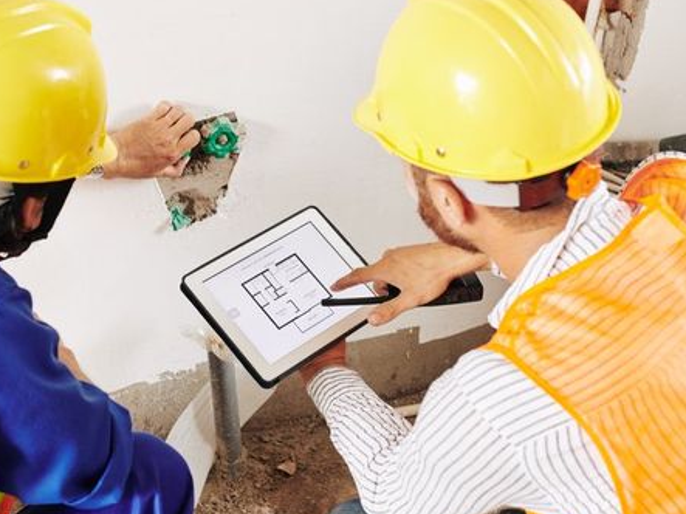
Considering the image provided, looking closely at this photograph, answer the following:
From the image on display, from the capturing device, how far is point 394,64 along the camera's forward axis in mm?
1179

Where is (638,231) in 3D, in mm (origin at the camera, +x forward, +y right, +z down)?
(1034, 333, -29)

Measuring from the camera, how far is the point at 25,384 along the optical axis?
0.99m

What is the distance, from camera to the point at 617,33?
77.8 inches

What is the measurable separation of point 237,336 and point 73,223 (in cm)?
41

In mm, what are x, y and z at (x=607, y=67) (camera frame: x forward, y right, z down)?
(2020, 582, -418)

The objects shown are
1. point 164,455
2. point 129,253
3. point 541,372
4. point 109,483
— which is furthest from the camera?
point 129,253

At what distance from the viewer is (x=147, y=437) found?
1.45m

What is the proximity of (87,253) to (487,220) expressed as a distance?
32.7 inches

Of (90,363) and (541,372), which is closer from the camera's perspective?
(541,372)

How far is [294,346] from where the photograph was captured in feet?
4.78

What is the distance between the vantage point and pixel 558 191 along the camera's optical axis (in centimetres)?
115

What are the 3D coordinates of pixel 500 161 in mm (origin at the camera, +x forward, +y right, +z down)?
(1105, 191, -116)

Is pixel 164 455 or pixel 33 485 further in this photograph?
pixel 164 455

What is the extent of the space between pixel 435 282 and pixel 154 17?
0.63 meters

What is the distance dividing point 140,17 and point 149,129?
19 cm

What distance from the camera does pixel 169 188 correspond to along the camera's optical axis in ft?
5.50

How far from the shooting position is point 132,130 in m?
1.54

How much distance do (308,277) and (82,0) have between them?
0.58 m

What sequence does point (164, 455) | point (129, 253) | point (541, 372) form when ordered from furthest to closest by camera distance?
point (129, 253) > point (164, 455) > point (541, 372)

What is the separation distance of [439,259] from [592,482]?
54 centimetres

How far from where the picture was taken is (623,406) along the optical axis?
3.17 feet

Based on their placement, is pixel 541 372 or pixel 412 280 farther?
pixel 412 280
